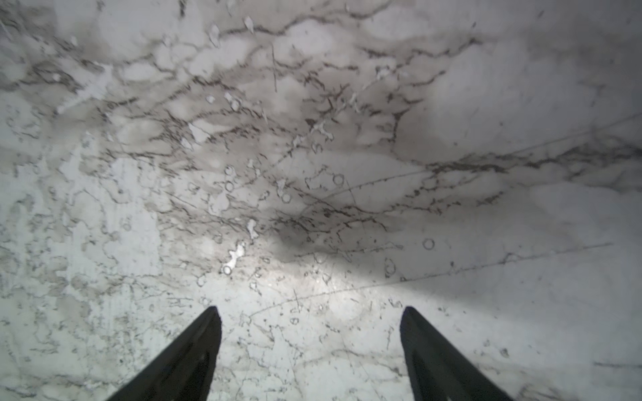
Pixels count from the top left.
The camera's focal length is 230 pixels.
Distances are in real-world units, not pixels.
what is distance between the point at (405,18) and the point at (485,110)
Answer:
about 5.1 cm
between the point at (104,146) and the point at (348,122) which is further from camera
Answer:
the point at (104,146)
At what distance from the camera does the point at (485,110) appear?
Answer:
about 9.8 cm
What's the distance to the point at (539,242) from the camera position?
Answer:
about 10.3 cm
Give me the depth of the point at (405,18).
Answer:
about 9.7 cm
